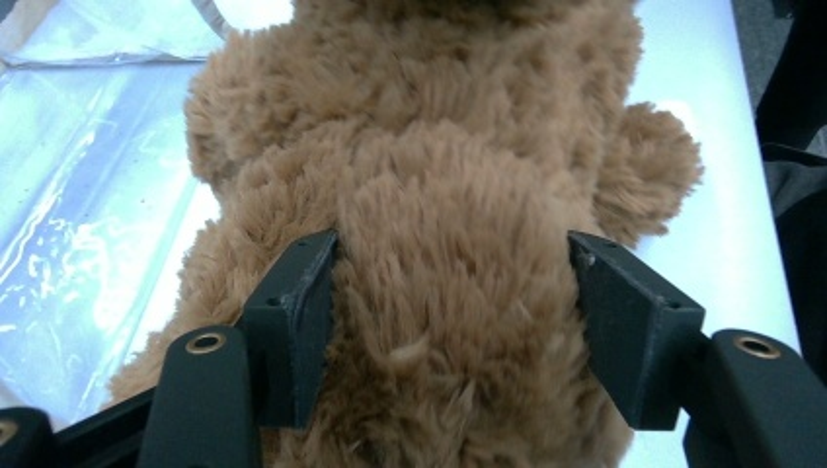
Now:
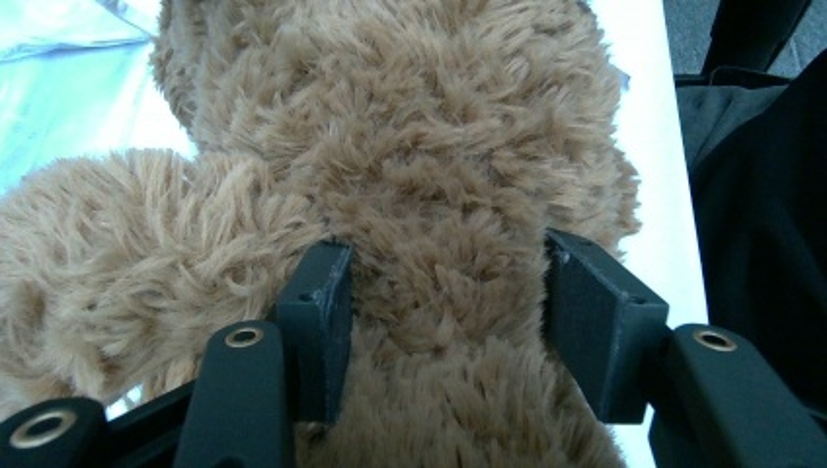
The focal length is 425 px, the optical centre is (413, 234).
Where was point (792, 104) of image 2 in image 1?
out of view
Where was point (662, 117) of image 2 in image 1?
[749, 179]
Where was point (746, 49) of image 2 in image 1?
[792, 131]
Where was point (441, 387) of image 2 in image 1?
[581, 415]
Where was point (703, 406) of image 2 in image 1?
on the gripper
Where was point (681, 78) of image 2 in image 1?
hidden
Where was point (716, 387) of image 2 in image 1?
on the gripper
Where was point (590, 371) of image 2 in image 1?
on the gripper
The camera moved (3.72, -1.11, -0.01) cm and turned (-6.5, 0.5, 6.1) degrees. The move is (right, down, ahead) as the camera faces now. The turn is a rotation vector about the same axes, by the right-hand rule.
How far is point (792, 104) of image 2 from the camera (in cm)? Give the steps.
In image 1: out of view, so can't triangulate
Depth by eye ≈ 26.2 cm
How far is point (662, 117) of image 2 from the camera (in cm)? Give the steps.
In image 1: (749, 179)
Lens distortion: small
With the camera's turn undone = (749, 179) rotated by (6.5, -0.5, -6.1) degrees = (741, 93)
Shift in x = 741 - 662 = 79 px
Pixels from centre = 741 - 413 = 328 px
Depth = (focal length * move right - pixels from centre * move ahead) / shift = (425 * 3.72 - 328 * (-0.01)) / 79 = (1581 - (-3.28)) / 79 = 1584.28 / 79 = 20.1 cm
